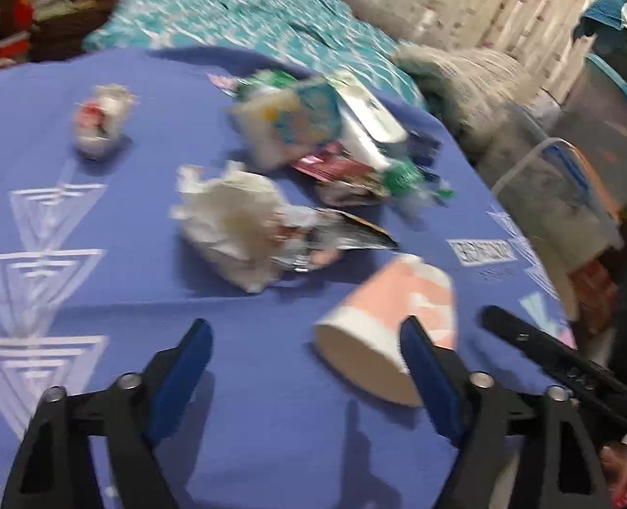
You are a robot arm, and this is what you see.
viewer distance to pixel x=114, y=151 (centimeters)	19.8
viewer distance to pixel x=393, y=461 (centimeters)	14.2
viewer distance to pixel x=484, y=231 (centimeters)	37.1
